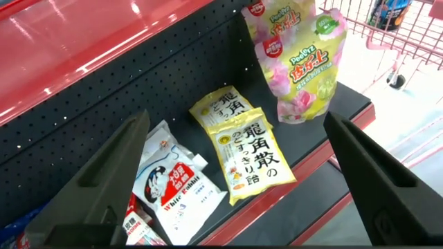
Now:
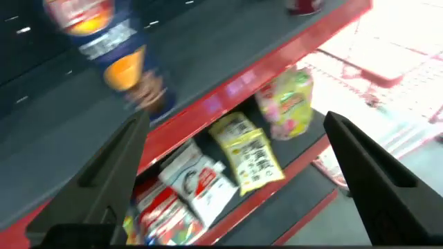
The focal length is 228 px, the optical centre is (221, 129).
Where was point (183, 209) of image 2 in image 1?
[142, 223]
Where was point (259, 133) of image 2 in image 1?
[259, 114]
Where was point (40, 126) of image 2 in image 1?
out of view
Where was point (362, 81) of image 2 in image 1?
[429, 26]
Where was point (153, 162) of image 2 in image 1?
out of view
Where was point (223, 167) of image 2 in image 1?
[204, 163]
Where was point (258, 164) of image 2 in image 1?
[256, 158]
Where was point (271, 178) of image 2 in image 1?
[276, 180]
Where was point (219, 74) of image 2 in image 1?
out of view
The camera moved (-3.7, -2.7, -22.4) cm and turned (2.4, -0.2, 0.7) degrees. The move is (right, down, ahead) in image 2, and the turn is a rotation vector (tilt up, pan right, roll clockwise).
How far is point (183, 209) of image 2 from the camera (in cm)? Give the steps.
In image 1: (142, 223)
Lens distortion: small
With the camera's turn undone = (142, 223) rotated by (-2.4, 0.2, -0.7) degrees = (143, 235)
Parallax in x = 143 - 183 = -40 px
Pixels from centre = 143 - 221 = -78 px
Depth = (focal length * move right - pixels from centre * move ahead) / parallax = (228 * (-3.7) - (-78) * (-22.4)) / (-40) = (-843.6 - 1747.2) / (-40) = -2590.8 / (-40) = 64.8 cm
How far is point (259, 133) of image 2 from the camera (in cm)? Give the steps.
In image 1: (259, 114)
Lens distortion: small
With the camera's turn undone = (259, 114) rotated by (-2.4, 0.2, -0.7) degrees = (260, 123)
Parallax in y = 123 - 133 = -10 px
Pixels from centre = 123 - 129 = -6 px
Depth = (focal length * move down - pixels from centre * move ahead) / parallax = (228 * (-2.7) - (-6) * (-22.4)) / (-10) = (-615.6 - 134.4) / (-10) = -750 / (-10) = 75.0 cm
